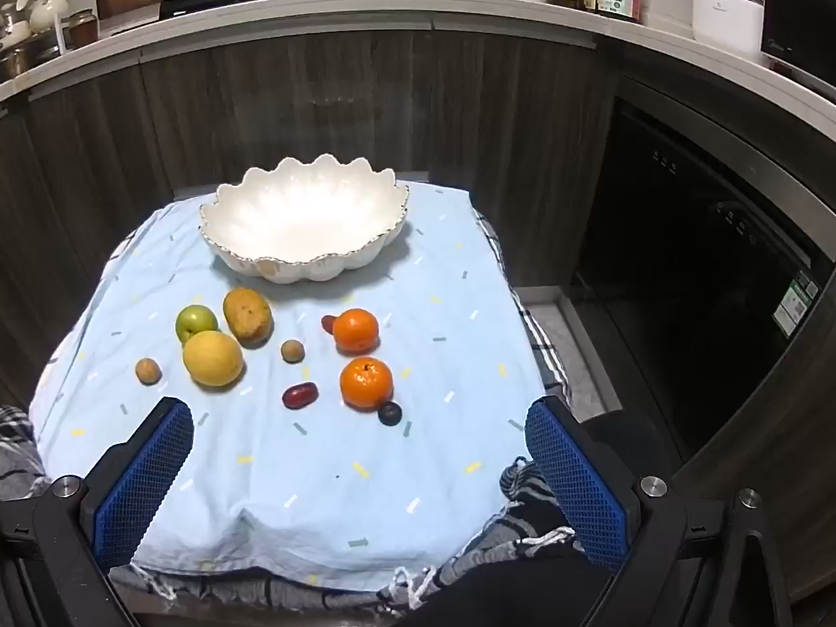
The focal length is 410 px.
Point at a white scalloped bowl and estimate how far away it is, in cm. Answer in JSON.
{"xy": [295, 222], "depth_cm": 59.9}
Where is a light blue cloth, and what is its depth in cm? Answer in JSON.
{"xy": [328, 497], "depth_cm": 28.1}
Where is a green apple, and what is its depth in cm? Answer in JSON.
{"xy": [194, 320], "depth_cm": 39.4}
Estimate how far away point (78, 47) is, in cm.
90.6
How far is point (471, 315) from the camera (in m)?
0.43
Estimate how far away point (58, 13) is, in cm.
80.7
